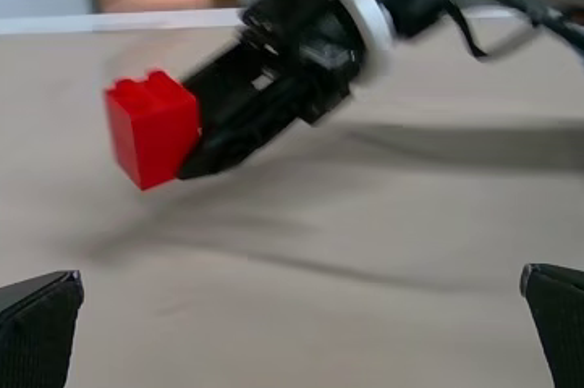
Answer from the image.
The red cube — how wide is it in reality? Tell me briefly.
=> About 0.039m across.
